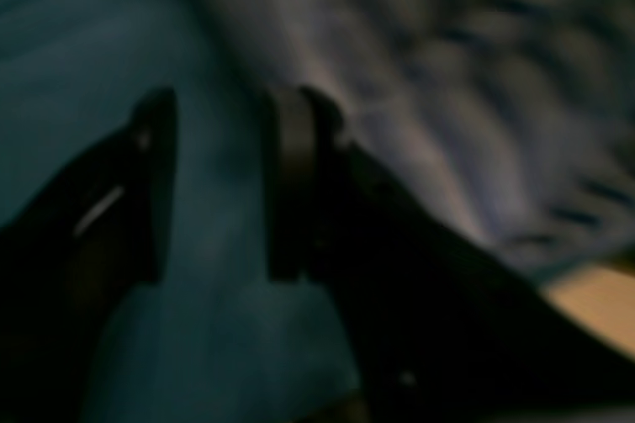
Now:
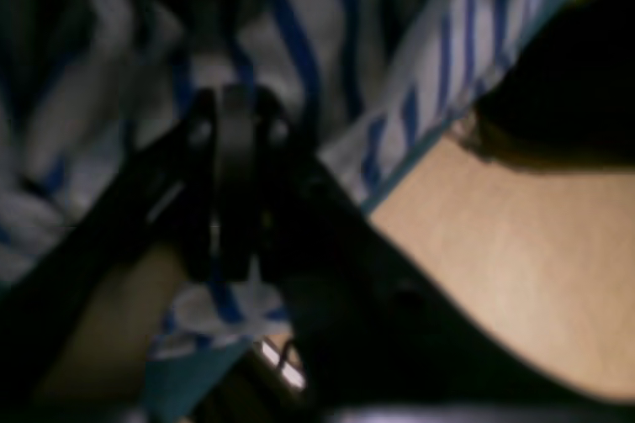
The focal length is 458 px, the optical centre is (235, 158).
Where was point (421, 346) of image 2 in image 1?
on the gripper
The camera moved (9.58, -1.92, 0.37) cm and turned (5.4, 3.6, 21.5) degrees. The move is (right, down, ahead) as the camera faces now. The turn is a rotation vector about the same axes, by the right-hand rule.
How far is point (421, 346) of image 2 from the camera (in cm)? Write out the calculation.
Match in image 1: it moves with the camera, so can't triangulate
Depth ~ 5.4 cm
